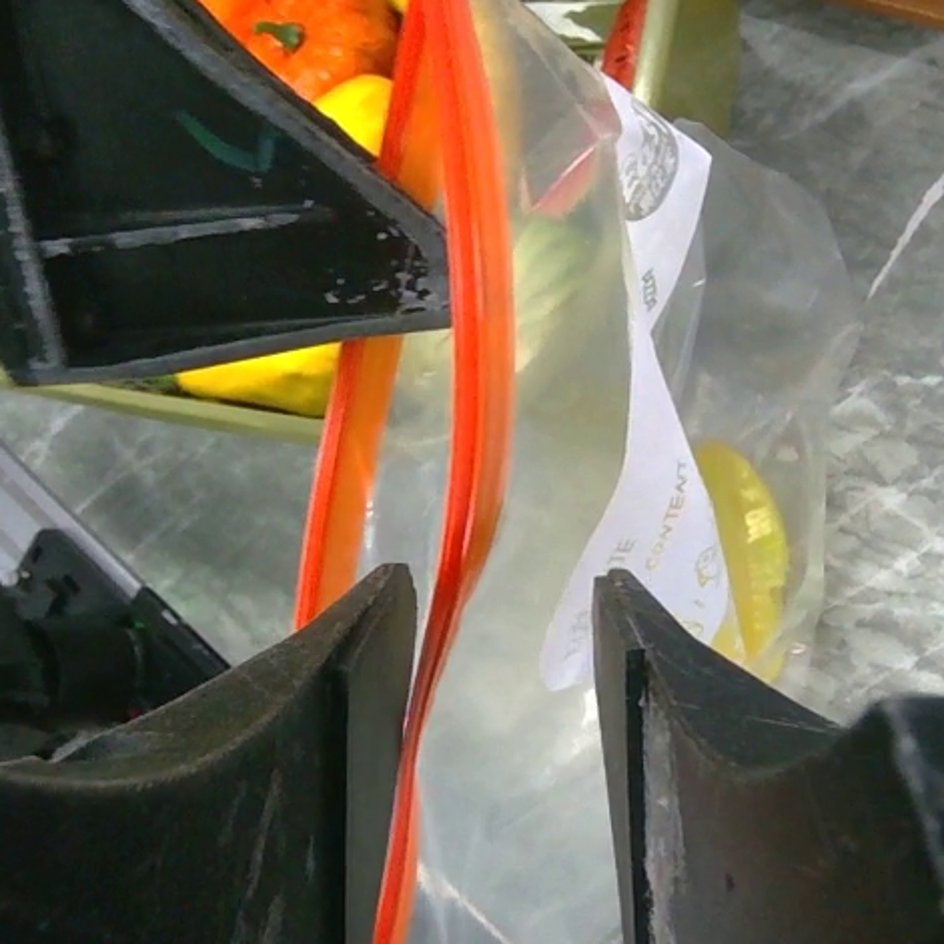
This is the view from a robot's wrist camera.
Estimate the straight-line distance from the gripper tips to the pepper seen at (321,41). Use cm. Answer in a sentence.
It's 35 cm.

